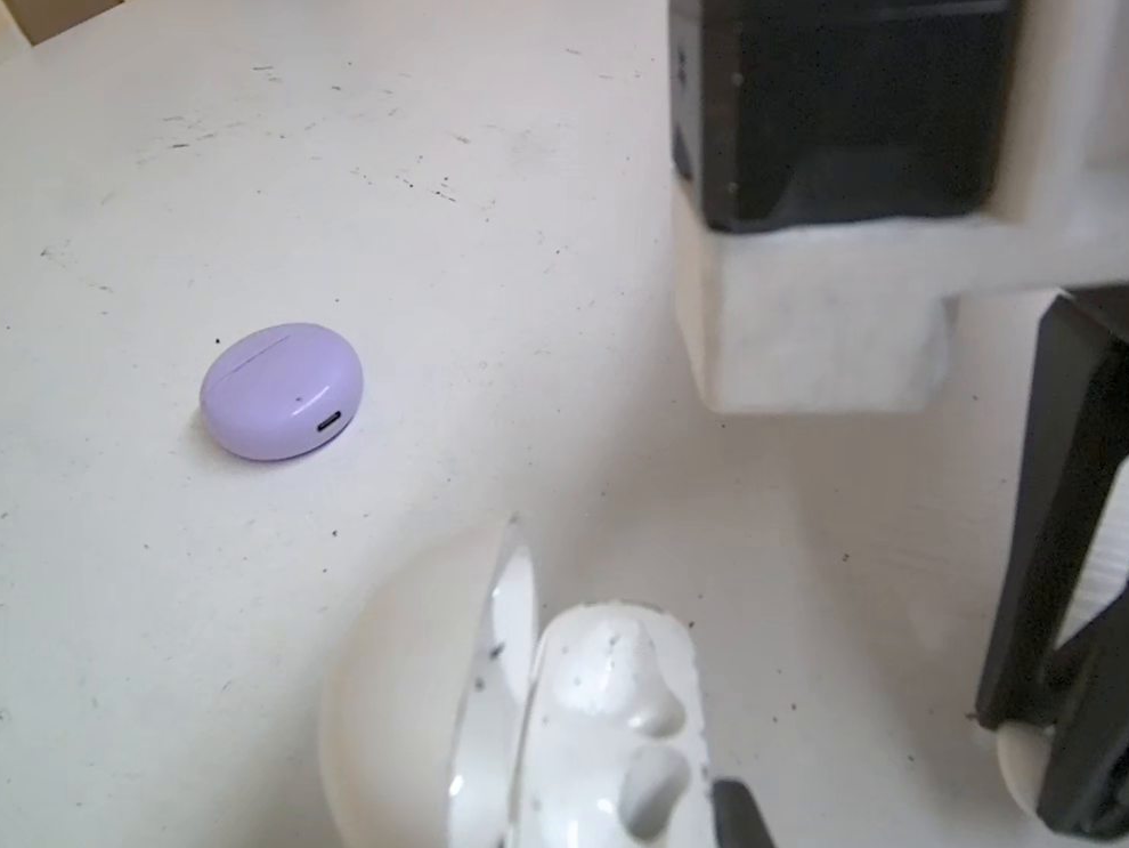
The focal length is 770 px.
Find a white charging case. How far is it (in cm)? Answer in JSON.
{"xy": [512, 750], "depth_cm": 7.6}
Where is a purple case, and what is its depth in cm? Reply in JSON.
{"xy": [284, 384], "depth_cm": 23.9}
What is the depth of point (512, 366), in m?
0.267
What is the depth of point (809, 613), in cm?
19.4
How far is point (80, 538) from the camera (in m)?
0.224
